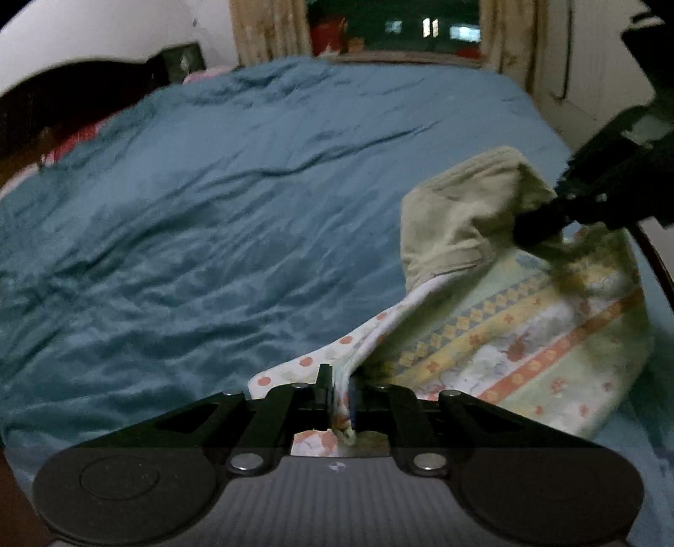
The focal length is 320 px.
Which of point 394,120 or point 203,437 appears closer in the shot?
point 203,437

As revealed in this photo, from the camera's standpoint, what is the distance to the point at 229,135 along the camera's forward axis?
0.650m

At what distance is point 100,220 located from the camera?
1.530 ft

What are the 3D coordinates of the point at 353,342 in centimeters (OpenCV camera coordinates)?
(1.1, 3.6, 23.8)

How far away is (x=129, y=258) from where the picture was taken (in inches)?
14.96

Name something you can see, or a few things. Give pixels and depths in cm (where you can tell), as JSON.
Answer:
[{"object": "beige ribbed band", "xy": [463, 210]}, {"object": "teal blanket", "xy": [210, 210], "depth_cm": 41.0}]

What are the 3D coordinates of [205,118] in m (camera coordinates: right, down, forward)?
(-0.442, -0.587, 0.849)

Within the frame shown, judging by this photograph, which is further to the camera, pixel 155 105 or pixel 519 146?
pixel 155 105

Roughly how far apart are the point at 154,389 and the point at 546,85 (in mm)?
2135

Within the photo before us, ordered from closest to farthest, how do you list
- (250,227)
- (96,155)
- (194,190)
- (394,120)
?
1. (250,227)
2. (194,190)
3. (394,120)
4. (96,155)

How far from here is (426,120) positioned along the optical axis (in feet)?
1.904

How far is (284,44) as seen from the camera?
1.600 metres

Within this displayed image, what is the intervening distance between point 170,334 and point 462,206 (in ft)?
0.916

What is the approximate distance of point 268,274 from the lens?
0.321 metres

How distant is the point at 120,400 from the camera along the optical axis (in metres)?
0.227

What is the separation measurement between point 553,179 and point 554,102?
4.780ft

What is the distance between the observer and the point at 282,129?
62.0cm

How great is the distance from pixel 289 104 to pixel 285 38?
1436 millimetres
